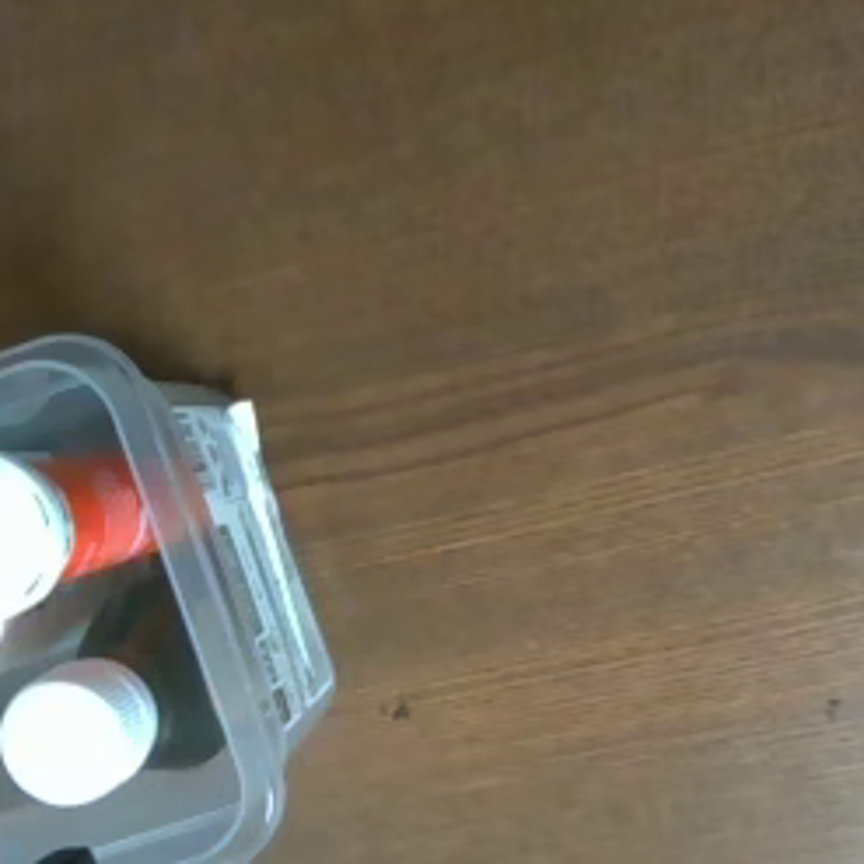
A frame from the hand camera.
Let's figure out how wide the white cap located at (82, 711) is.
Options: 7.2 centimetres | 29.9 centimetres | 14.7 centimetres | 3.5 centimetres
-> 3.5 centimetres
